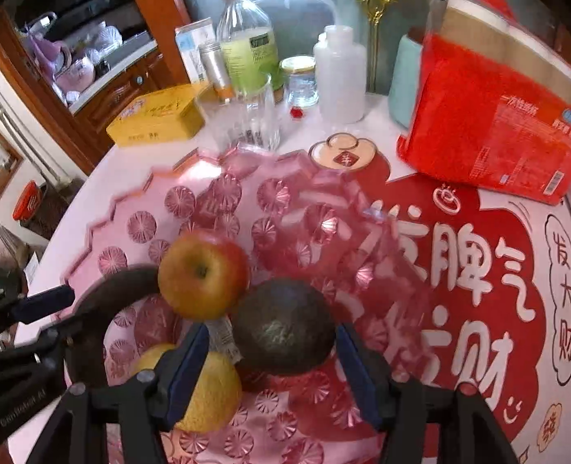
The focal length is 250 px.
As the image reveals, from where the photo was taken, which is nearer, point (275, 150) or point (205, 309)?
point (205, 309)

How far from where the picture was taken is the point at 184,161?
0.649 feet

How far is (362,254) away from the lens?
0.153m

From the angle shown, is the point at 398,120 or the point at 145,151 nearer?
the point at 398,120

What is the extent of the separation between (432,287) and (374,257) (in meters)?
0.087

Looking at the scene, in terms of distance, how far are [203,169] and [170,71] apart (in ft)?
4.997

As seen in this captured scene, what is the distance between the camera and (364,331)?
137 mm

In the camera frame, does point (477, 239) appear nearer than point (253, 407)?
No

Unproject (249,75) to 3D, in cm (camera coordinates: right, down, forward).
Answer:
(-4.4, -21.2, 28.7)

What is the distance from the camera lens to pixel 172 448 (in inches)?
4.23

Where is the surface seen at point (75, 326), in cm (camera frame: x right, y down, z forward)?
(-13.2, 5.5, 10.6)

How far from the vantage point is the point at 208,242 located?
16.1 cm

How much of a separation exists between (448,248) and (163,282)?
24.2 cm

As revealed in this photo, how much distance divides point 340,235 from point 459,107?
165 millimetres

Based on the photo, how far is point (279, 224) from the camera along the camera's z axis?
19.7cm

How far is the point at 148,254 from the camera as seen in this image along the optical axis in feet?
0.667

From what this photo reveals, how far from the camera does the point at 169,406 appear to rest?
0.184 feet
